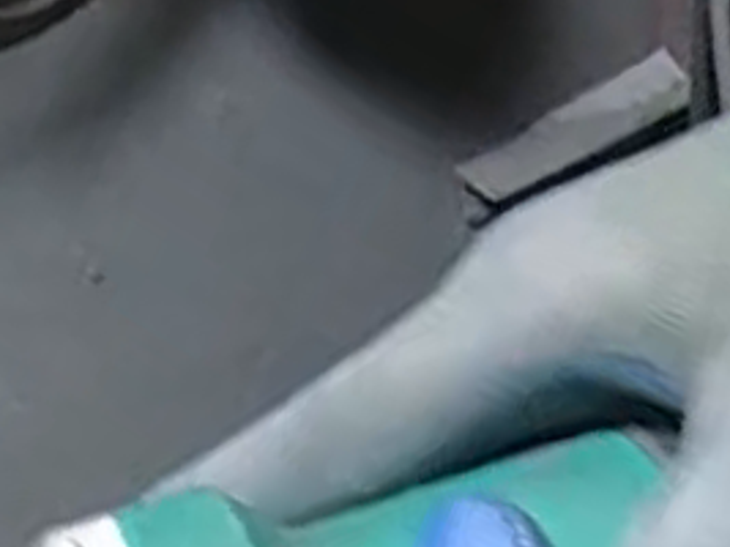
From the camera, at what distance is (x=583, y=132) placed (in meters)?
0.77

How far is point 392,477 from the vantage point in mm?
297

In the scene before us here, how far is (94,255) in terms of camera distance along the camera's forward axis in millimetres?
691

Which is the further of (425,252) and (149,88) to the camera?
(425,252)

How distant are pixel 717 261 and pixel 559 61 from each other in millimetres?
565

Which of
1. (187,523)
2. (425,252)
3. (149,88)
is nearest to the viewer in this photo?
(187,523)

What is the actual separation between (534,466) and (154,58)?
395mm

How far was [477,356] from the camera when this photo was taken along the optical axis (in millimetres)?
290

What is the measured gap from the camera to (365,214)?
74.3cm

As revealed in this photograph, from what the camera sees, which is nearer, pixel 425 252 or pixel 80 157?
pixel 80 157

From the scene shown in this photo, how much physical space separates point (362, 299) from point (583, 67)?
173mm

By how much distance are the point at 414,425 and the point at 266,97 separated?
0.41 metres

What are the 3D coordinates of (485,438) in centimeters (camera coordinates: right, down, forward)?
(2.0, 2.8, 29.5)

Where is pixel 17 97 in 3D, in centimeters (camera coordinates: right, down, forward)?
(-12.6, -6.4, 64.0)

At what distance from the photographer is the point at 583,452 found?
0.30m

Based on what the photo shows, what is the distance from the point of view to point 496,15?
0.80 metres

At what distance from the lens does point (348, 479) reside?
29.7 cm

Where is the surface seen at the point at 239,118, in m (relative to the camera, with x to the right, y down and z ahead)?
(-0.050, -0.061, 0.694)

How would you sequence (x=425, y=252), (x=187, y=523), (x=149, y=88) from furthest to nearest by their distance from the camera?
1. (x=425, y=252)
2. (x=149, y=88)
3. (x=187, y=523)

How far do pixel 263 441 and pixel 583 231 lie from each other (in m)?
0.07

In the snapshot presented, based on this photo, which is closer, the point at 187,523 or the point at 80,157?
the point at 187,523

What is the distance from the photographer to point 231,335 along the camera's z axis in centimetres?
73.3

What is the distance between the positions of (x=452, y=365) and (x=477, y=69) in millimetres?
547
